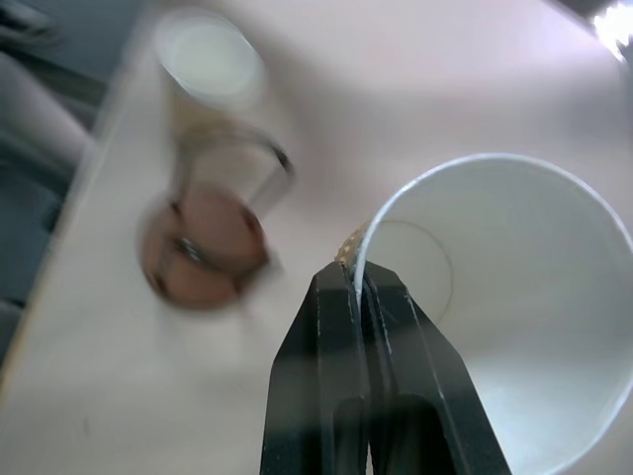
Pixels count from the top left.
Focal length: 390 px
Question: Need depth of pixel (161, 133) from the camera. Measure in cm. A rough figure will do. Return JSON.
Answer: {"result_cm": 34}

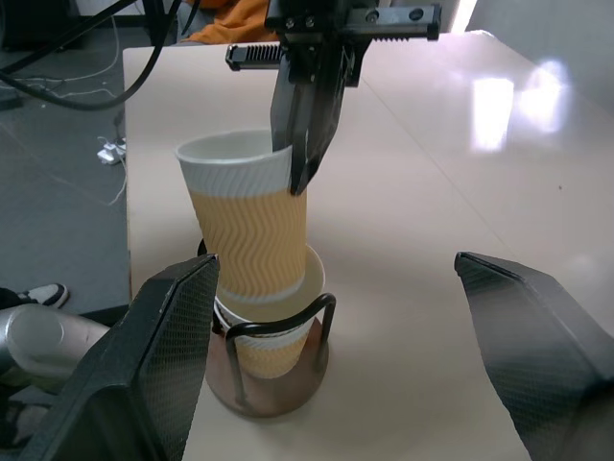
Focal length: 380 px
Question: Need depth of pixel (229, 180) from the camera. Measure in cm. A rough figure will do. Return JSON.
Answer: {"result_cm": 17}

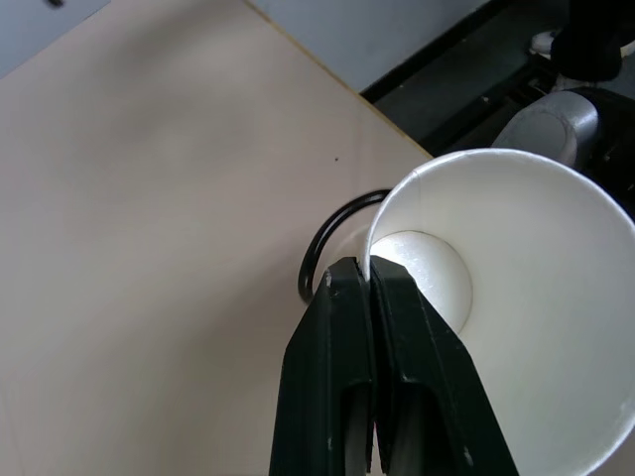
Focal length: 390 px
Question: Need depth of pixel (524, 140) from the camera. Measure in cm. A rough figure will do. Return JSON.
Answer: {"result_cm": 40}

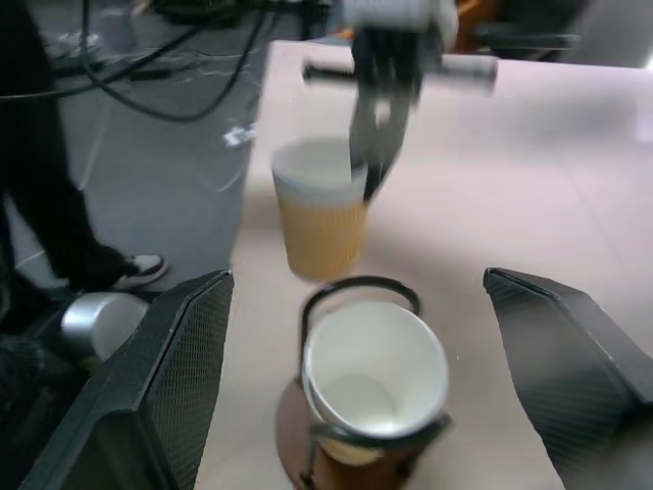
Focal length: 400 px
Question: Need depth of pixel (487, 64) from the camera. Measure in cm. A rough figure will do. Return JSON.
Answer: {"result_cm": 24}

